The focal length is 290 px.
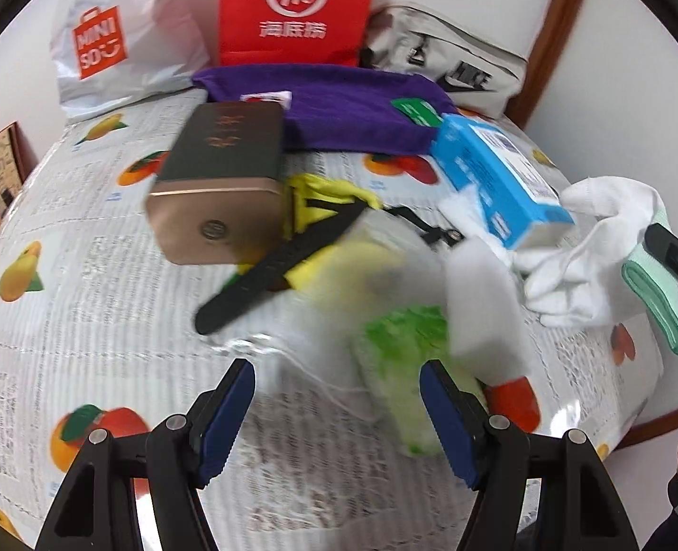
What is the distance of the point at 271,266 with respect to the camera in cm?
16.6

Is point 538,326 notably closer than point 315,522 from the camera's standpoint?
No

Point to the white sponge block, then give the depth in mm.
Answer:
[480, 310], 139 mm

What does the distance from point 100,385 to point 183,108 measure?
1.118 feet

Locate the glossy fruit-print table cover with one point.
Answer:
(82, 291)

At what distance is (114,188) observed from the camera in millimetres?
205

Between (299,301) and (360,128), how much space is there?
0.597 ft

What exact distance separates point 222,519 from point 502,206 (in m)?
0.300

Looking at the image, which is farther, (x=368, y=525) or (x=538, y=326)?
(x=538, y=326)

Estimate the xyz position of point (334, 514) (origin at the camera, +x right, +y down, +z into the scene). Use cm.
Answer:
(-0.2, 12.0, 11.1)

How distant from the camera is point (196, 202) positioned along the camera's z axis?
0.138 metres

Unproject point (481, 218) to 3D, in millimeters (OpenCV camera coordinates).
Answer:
(133, -54, 245)

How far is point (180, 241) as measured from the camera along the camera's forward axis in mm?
157

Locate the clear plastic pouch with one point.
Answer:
[343,291]

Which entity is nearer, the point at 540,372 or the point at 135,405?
the point at 135,405

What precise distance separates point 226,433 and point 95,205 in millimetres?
246

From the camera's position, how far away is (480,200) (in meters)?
0.248

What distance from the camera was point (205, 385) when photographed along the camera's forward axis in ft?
0.451

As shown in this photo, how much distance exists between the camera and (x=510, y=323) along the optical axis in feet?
0.438

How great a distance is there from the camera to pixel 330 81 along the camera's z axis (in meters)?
0.378
